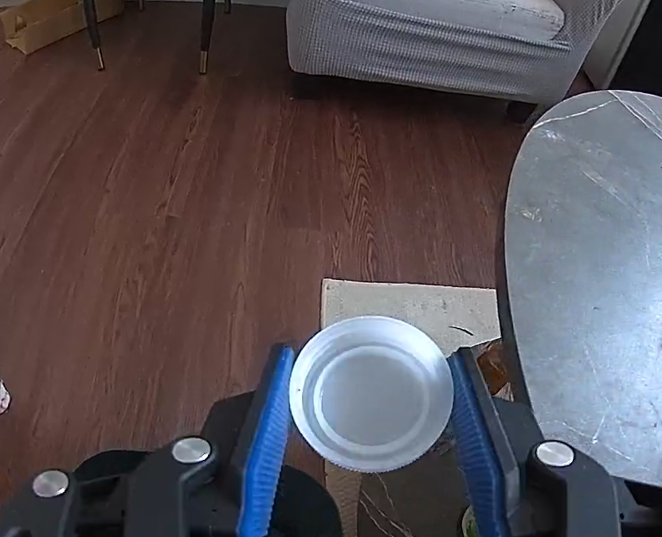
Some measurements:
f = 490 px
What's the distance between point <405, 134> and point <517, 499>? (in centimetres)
107.6
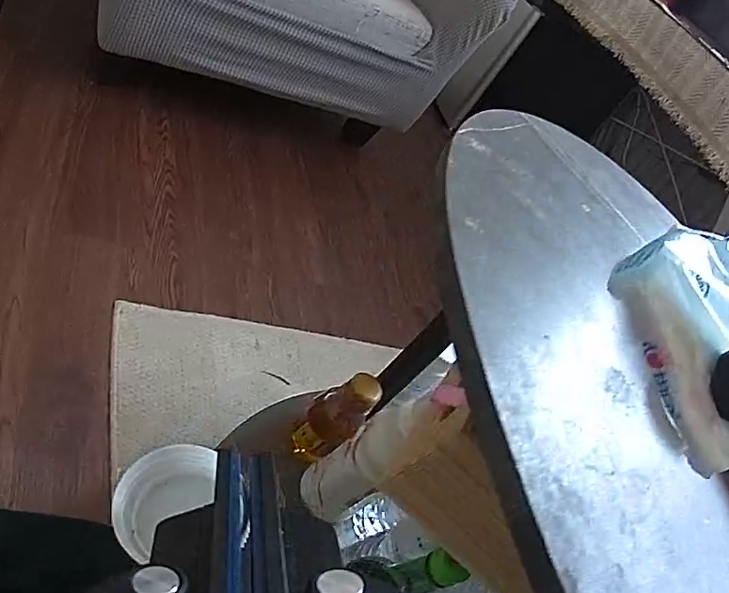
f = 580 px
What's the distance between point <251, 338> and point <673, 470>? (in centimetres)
65.7
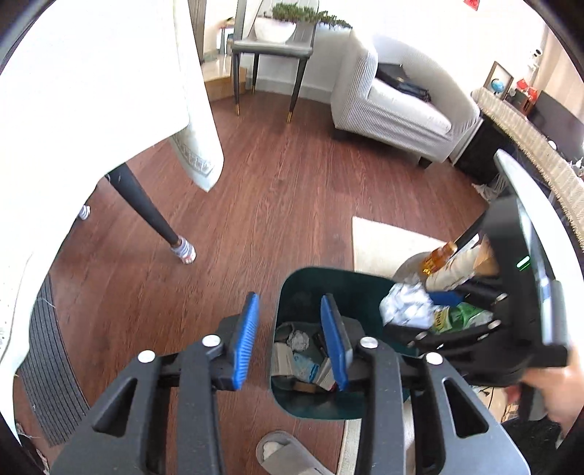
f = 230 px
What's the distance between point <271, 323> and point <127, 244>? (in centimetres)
51.5
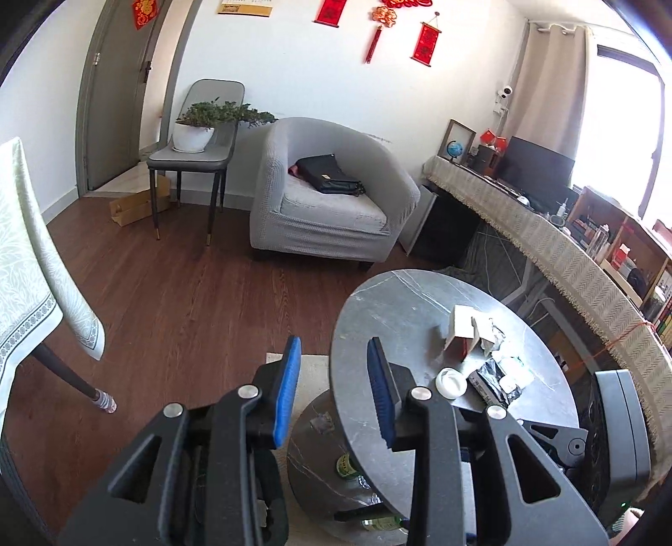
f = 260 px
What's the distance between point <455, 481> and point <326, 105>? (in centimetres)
161.2
